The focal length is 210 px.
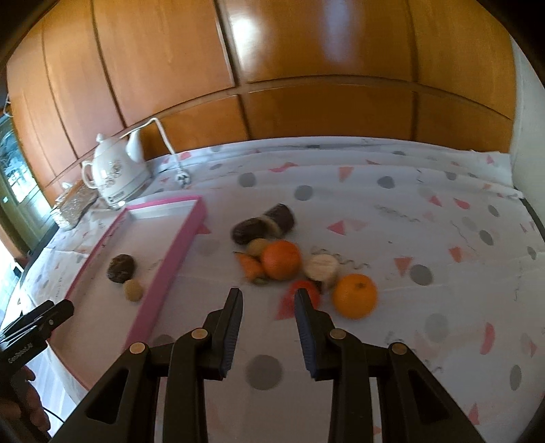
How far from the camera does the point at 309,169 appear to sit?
0.31 m

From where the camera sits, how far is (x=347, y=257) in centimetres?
21.7

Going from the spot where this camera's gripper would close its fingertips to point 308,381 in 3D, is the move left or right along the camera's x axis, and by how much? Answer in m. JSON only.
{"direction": "right", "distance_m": 0.030}

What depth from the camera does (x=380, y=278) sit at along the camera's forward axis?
0.19 m

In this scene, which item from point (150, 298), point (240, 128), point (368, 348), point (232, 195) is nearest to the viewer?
point (368, 348)

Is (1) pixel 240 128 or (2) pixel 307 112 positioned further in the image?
(1) pixel 240 128

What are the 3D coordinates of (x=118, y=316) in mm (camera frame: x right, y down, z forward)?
(-183, 97, 195)

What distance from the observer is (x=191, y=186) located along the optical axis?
36.1 centimetres

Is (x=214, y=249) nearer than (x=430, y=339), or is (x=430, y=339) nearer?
(x=430, y=339)

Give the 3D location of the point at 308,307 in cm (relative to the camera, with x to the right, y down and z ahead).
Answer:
(2.0, 3.4, 9.7)

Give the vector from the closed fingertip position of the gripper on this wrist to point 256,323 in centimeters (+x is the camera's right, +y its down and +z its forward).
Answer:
(-1.2, 4.2, 5.0)

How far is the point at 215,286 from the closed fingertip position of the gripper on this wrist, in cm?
10.5

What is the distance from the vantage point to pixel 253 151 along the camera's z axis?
0.44 meters

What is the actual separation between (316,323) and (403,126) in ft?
1.55

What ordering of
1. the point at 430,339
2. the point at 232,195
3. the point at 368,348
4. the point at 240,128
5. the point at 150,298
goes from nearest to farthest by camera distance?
the point at 368,348, the point at 430,339, the point at 150,298, the point at 232,195, the point at 240,128

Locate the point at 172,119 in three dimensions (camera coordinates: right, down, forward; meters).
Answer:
(-0.244, -0.300, 0.432)

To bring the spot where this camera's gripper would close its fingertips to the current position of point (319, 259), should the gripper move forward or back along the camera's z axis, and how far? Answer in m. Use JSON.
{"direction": "forward", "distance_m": 0.065}

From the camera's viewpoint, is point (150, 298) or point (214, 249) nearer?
point (150, 298)

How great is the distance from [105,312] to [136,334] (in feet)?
0.33

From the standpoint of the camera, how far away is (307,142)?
413mm

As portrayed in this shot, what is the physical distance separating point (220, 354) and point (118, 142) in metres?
0.53

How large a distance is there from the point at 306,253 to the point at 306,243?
15 mm

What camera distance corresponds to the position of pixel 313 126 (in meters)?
0.40

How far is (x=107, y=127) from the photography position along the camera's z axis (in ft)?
1.47

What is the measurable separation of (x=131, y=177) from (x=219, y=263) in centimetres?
36.3

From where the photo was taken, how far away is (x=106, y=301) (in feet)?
0.70

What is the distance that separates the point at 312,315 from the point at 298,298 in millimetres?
18
